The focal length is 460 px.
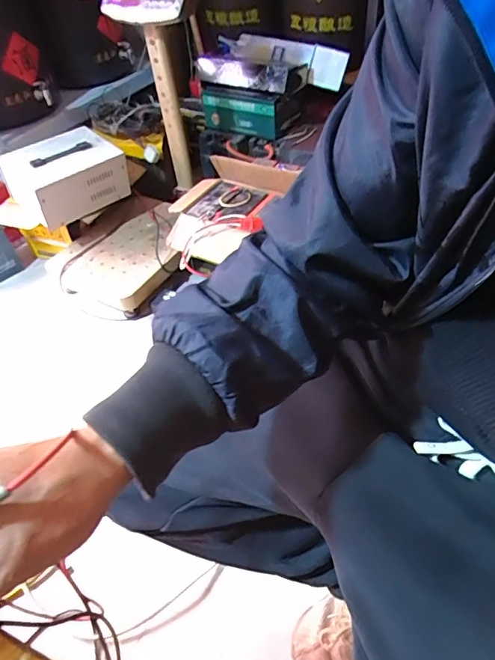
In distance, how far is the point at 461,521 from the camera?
0.343 m

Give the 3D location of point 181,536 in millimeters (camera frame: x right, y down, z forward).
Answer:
(-76, 238, 527)

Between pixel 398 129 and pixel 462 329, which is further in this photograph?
pixel 462 329

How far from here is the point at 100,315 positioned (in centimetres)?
120.3

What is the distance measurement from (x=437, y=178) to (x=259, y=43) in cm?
138.6

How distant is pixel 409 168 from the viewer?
0.274 meters

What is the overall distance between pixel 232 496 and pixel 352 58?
1.308m

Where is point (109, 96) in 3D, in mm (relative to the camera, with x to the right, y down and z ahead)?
(-454, -770, 1510)

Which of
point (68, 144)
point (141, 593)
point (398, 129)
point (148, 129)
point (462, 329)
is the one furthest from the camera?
point (148, 129)

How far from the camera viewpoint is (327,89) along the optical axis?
137.2 centimetres

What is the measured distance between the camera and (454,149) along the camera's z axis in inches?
9.43

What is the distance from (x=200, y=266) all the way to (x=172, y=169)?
0.361 metres

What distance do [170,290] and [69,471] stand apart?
995 mm

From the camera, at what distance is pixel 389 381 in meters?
0.453

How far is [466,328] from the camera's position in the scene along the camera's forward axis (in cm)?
32.5

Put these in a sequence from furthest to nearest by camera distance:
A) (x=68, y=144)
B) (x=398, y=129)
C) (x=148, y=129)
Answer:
(x=148, y=129)
(x=68, y=144)
(x=398, y=129)

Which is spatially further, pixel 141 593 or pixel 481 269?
pixel 141 593

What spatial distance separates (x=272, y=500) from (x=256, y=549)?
121 millimetres

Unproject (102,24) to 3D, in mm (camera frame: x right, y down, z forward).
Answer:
(-436, -920, 1380)

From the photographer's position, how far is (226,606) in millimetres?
736

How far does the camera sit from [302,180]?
36.1cm

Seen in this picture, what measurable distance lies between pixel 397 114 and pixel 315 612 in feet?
2.334

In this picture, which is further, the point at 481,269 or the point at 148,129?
the point at 148,129
